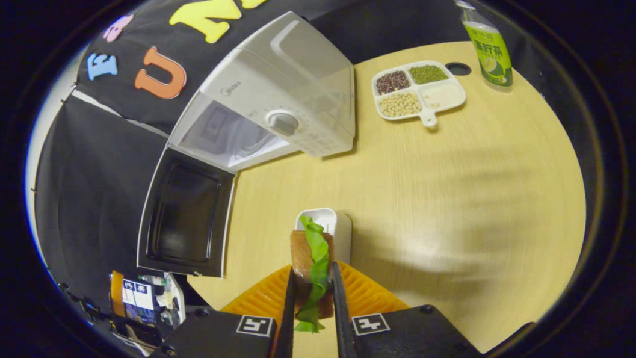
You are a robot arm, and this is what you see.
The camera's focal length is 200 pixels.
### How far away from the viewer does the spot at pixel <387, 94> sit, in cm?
Approx. 28.8 cm

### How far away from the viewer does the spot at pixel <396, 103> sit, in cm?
Approx. 27.1 cm

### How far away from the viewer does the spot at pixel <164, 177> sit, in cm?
Approx. 37.9 cm

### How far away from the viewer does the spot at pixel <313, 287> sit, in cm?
Approx. 10.9 cm

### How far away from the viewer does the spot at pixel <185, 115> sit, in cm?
Approx. 25.2 cm

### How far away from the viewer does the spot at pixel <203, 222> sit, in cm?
Approx. 44.8 cm

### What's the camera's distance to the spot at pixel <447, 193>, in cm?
Approx. 19.1 cm

